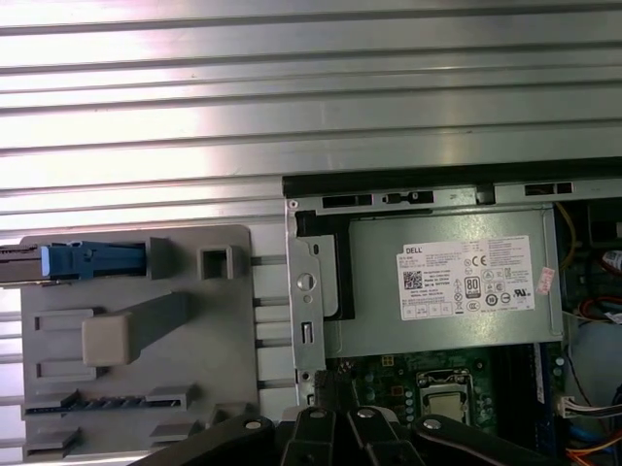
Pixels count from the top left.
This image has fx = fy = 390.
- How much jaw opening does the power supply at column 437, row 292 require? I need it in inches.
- 3.0 in wide.
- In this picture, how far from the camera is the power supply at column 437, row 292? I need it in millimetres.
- Roughly 216 mm.
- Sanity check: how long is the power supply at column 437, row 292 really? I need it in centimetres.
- About 10.9 cm, I think.
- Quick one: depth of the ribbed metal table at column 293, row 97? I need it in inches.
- It's 14.9 in away.
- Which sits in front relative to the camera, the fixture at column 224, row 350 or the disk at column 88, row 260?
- The disk sits closer.
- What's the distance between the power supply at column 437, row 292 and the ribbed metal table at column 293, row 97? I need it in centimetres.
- Somewhere around 25.0 cm.
